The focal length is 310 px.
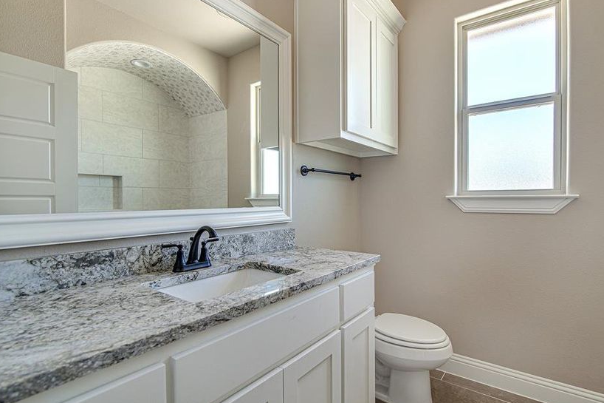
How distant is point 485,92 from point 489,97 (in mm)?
47

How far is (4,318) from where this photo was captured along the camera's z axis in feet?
2.40

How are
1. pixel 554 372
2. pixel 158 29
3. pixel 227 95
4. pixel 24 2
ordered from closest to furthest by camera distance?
pixel 24 2
pixel 158 29
pixel 227 95
pixel 554 372

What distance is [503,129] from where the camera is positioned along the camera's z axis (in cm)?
192

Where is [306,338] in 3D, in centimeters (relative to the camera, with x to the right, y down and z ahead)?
(2, 46, 105)

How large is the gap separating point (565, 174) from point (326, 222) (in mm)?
1398

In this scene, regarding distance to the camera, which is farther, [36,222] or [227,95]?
[227,95]

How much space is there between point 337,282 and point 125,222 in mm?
799

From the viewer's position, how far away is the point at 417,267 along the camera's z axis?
2199mm

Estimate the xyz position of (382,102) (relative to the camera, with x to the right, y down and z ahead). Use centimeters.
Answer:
(52, -64, 198)

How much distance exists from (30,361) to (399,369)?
1.63 metres

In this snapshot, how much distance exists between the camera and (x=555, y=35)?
5.71 ft

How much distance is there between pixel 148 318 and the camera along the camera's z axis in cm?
72

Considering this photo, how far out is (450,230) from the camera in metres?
2.06

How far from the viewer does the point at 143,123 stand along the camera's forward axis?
1182mm

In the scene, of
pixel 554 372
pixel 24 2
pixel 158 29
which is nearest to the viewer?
pixel 24 2

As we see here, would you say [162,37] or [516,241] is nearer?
[162,37]

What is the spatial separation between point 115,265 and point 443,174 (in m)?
1.91

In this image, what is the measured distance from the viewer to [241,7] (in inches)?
58.6

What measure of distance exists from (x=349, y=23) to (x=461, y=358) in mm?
2161

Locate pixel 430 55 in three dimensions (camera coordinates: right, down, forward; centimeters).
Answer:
(89, -101, 211)

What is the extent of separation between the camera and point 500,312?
6.23 ft

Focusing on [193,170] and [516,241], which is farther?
[516,241]
